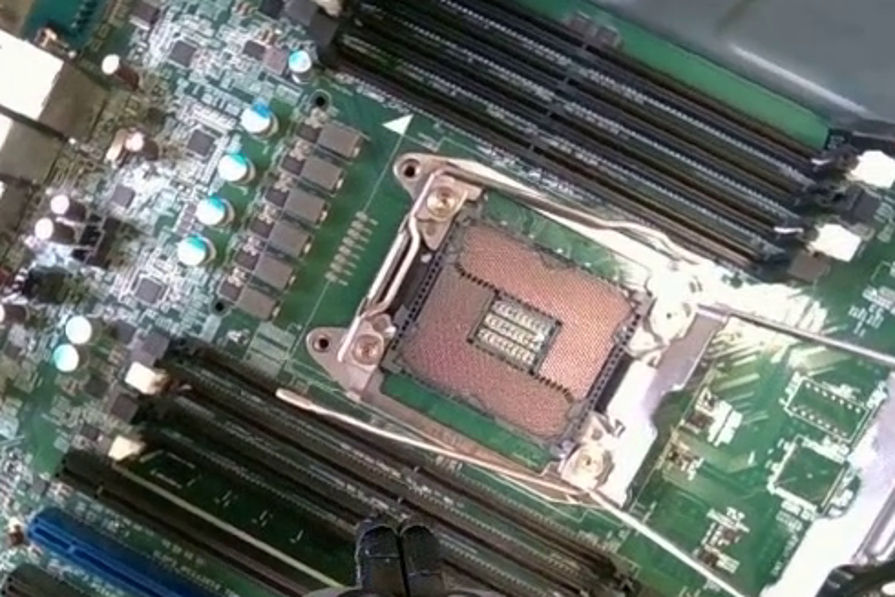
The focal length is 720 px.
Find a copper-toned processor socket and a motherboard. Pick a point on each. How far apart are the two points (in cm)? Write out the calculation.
Copper-toned processor socket: at (519, 329), depth ≈ 20.3 cm
Motherboard: at (216, 261), depth ≈ 21.2 cm
Gap in the image plane ≈ 8.9 cm
Depth gap = 21.2 - 20.3 = 0.9 cm
Total distance = √(gap in the image plane² + depth gap²) = √(8.9² + 0.9²) = 8.9 cm
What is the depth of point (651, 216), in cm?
19.5
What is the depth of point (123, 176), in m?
0.213
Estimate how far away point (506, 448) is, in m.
0.206
